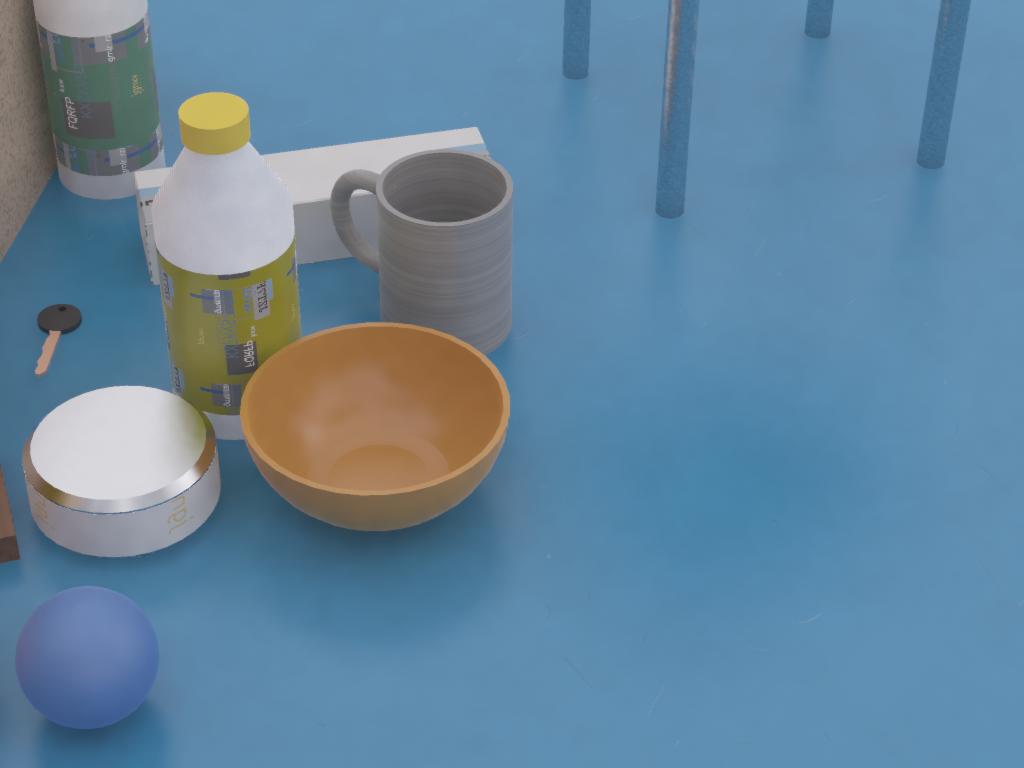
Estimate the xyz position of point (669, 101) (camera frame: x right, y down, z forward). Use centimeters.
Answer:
(8.1, -14.5, 109.8)

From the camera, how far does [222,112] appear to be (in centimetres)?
92.1

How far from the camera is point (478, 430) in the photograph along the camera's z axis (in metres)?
0.975

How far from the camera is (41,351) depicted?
1049 millimetres

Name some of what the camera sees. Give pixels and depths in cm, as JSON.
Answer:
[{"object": "key", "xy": [55, 326], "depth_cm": 106.0}, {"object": "ball", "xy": [87, 657], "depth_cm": 82.5}]

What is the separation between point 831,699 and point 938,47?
414 millimetres

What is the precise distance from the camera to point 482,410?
97.6 cm

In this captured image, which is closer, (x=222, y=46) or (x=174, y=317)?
(x=174, y=317)

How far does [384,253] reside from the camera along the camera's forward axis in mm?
1025

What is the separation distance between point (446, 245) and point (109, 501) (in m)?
0.202

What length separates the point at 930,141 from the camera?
1171mm

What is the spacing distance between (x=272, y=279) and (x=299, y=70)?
1.096 feet

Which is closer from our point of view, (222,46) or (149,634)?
(149,634)

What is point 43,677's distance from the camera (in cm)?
82.8

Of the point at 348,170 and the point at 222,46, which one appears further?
the point at 222,46

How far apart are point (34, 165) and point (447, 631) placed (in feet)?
1.296

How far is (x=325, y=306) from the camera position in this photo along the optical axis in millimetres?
1080

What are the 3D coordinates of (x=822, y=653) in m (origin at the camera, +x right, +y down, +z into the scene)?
(0.130, 0.113, 0.897)
